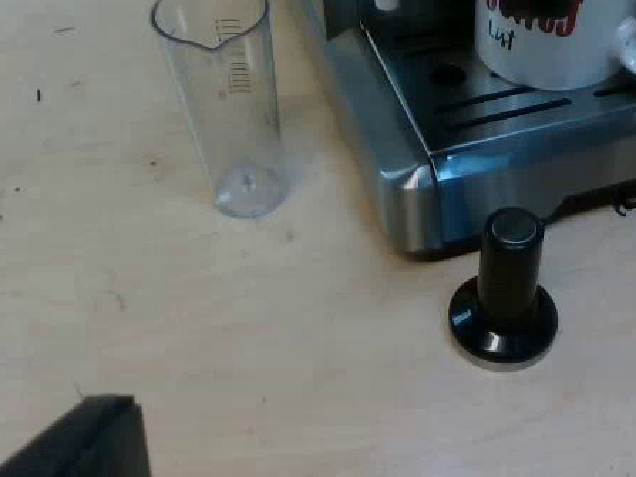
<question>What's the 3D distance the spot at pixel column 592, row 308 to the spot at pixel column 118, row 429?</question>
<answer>0.328 metres</answer>
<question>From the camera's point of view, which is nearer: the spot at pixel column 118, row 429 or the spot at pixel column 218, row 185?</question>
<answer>the spot at pixel column 118, row 429</answer>
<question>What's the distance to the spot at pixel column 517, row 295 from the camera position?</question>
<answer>0.358 metres</answer>
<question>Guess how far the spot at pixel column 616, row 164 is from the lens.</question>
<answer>0.408 metres</answer>
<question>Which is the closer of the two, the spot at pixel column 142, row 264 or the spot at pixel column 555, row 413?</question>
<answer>the spot at pixel column 555, row 413</answer>
